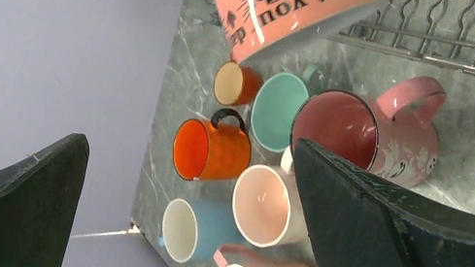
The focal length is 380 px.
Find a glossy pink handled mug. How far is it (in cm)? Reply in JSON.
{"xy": [385, 134], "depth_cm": 29.6}
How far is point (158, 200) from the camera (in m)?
0.76
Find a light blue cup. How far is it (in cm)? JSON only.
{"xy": [197, 226], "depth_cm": 48.1}
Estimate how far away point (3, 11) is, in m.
0.62
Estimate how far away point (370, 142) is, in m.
0.41
